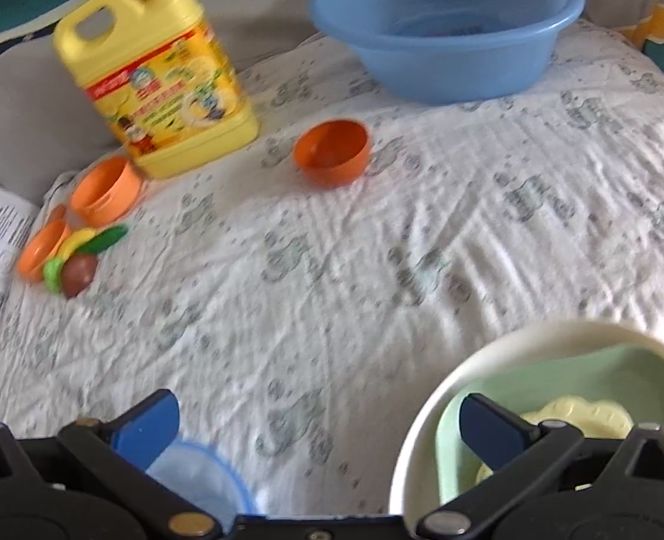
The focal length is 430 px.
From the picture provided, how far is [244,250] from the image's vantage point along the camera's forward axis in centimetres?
36.0

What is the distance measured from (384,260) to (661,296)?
19.6 cm

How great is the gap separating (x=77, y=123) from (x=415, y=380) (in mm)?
611

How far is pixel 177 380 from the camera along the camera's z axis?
30.2 centimetres

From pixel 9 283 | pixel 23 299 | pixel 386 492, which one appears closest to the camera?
pixel 386 492

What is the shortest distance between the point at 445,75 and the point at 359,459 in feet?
1.00

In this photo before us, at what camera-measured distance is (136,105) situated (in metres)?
0.40

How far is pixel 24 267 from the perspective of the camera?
466 millimetres

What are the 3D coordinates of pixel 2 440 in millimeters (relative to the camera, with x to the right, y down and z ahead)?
(-69, 35, 67)

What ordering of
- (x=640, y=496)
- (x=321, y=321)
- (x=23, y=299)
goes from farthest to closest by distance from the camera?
(x=23, y=299)
(x=321, y=321)
(x=640, y=496)

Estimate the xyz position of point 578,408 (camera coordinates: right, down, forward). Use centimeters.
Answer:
(12.8, 7.0, 19.1)

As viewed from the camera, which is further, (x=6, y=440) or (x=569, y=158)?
(x=569, y=158)

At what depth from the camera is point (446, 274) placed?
28.5 cm

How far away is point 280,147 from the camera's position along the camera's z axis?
16.47 inches

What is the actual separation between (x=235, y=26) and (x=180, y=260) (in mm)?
323

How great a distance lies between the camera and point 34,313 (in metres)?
0.42

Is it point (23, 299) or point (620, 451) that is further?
point (23, 299)

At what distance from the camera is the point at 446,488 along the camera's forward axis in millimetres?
190

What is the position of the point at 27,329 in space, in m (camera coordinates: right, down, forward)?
(-0.357, 0.066, 0.417)

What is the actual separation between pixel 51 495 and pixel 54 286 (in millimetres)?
446

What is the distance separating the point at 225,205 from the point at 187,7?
0.652ft

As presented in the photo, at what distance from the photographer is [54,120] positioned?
0.55 meters

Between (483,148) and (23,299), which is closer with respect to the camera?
(483,148)
